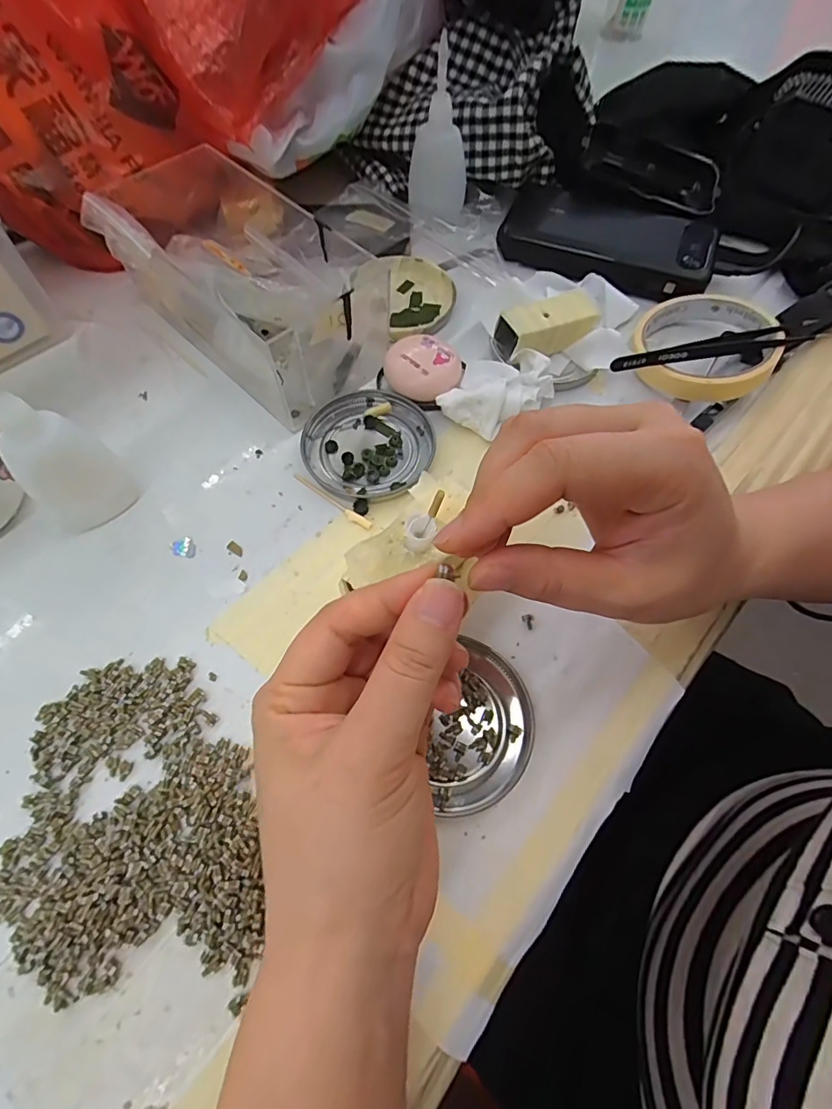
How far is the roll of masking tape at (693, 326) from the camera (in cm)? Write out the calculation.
Edge pixels: (631, 348), (782, 348)
True size ≈ 10.1 cm
Size in pixels = 782 − 631 = 151 px
Focal length ≈ 500 px
Depth = focal length × true size ÷ size in pixels = 500 × 10.1 ÷ 151 = 33.4 cm
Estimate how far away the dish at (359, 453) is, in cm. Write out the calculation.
Edge pixels: (299, 446), (435, 446)
True size ≈ 8.4 cm
Size in pixels = 435 − 299 = 136 px
Depth = focal length × true size ÷ size in pixels = 500 × 8.4 ÷ 136 = 30.9 cm
